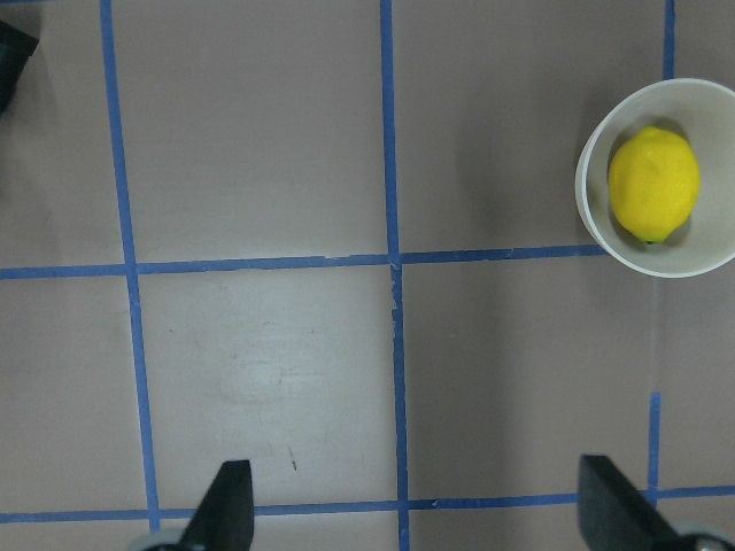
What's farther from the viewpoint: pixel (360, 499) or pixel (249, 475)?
pixel (360, 499)
